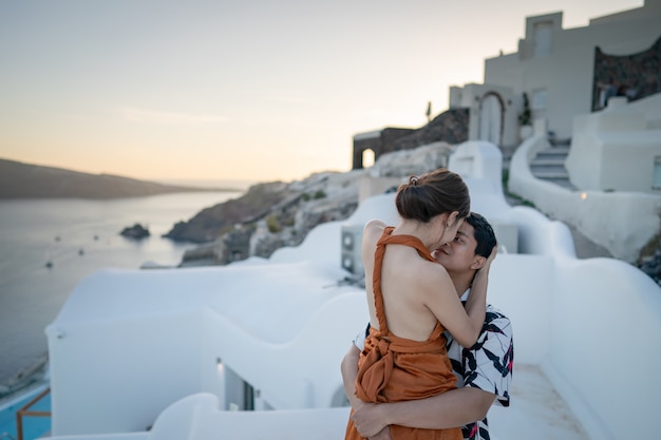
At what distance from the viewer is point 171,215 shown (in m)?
73.8

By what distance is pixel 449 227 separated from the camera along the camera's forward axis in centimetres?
149

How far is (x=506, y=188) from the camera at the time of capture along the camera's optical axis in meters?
12.7

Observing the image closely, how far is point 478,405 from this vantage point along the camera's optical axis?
152cm

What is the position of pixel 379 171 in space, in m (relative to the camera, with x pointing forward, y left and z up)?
(19.39, -2.20, 2.18)

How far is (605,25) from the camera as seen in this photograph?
16281mm

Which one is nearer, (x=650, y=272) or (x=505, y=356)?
(x=505, y=356)

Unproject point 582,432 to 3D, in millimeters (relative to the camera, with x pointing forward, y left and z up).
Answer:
(2879, -1679, -1415)

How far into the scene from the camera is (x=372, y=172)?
19766 mm

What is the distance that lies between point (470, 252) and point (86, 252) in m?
45.6

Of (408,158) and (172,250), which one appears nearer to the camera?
(408,158)

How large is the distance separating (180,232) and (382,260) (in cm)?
5007

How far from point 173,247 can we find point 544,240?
44344 millimetres

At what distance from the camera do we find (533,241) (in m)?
5.57

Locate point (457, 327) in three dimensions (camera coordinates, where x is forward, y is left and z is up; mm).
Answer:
(1423, -419, -355)

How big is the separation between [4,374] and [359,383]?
66.5 feet

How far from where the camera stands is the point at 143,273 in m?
8.11

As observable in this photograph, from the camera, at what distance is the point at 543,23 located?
60.5ft

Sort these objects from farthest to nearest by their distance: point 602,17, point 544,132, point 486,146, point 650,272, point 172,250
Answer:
point 172,250
point 602,17
point 544,132
point 486,146
point 650,272

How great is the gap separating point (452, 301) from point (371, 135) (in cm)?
2150

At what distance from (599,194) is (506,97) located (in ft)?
38.0

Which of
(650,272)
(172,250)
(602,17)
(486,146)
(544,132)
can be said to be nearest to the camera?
(650,272)

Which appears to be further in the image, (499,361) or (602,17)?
(602,17)
